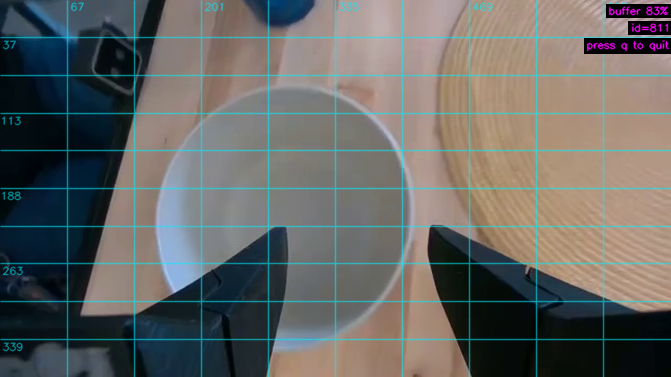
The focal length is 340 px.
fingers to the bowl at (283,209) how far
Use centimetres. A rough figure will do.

18 cm

